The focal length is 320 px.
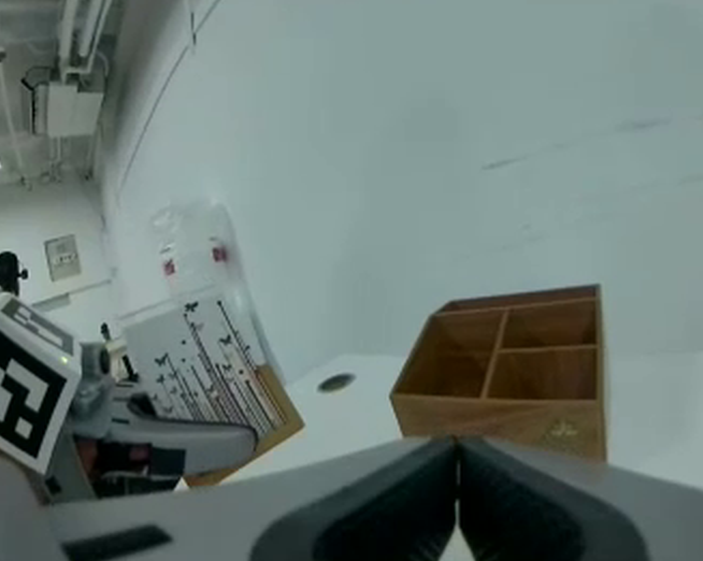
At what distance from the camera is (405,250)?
76.9cm

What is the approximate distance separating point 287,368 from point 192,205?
783 millimetres

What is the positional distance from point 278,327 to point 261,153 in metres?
0.650

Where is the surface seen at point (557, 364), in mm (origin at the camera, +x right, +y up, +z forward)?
(161, -70, 220)

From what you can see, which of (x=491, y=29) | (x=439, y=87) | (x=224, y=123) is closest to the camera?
(x=491, y=29)

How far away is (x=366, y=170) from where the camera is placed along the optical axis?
2.607 feet

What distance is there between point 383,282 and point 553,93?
1.920ft

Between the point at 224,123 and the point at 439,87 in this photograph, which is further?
the point at 224,123

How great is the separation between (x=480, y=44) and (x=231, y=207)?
1137 millimetres

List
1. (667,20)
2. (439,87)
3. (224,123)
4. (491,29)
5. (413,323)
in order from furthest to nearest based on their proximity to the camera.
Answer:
(224,123)
(413,323)
(439,87)
(491,29)
(667,20)

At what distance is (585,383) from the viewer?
0.207 m

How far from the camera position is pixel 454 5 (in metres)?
0.525

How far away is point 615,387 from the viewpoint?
27.4 cm

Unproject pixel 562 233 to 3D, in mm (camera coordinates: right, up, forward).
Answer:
(370, 87, 493)

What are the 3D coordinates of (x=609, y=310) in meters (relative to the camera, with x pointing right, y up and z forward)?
(0.454, -0.058, 0.459)

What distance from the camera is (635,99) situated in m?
0.346

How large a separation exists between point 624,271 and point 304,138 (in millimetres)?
891

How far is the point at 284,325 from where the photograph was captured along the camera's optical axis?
4.197 ft

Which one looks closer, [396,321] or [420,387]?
[420,387]

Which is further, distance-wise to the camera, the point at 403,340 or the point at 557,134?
the point at 403,340

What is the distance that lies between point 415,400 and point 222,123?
1.400m

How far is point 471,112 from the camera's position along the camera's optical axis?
56.2 cm

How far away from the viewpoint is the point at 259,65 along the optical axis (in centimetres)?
103.7
